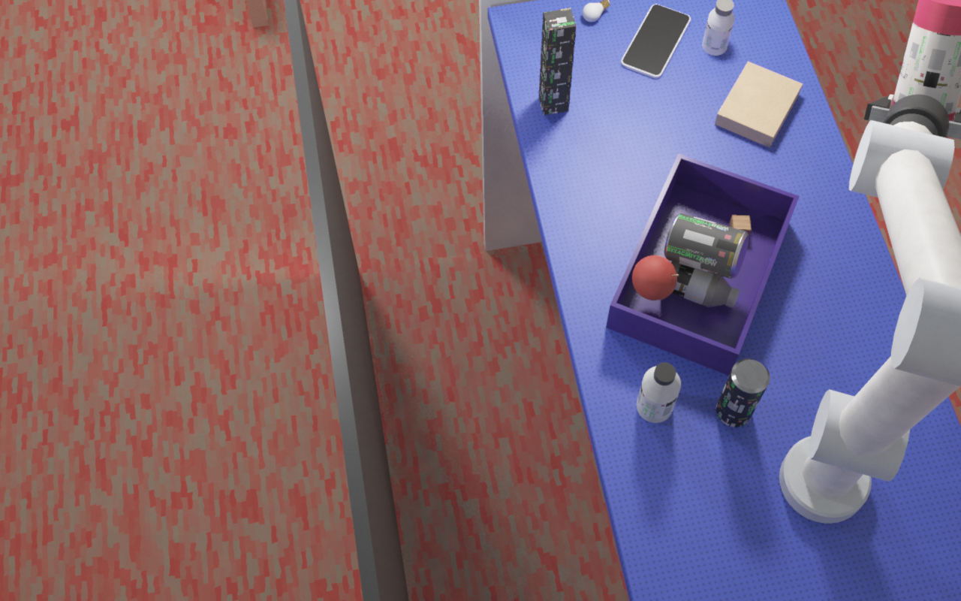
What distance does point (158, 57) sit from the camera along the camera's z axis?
10.324 feet

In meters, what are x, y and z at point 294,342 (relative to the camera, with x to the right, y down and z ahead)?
(-0.450, 0.101, 2.724)

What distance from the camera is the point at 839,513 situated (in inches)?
61.44

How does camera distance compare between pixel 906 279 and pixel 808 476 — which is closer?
pixel 906 279

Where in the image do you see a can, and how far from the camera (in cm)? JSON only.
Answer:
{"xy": [742, 392], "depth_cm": 155.0}

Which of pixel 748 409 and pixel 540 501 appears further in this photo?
pixel 540 501

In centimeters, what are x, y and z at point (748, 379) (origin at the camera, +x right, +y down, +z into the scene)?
(37.0, 10.9, 154.9)

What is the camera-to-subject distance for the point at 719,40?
1.955 meters

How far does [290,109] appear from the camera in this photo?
3056 mm

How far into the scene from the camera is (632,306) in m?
1.753

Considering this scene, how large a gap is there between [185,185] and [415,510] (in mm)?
1079

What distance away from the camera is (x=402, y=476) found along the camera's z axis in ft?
8.397

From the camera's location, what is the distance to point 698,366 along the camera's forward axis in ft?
5.598

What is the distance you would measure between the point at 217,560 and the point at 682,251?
1348mm

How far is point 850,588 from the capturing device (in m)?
1.546

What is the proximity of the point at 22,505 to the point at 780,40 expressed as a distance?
1.897m

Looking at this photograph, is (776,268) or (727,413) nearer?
(727,413)

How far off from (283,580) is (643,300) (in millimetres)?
1149
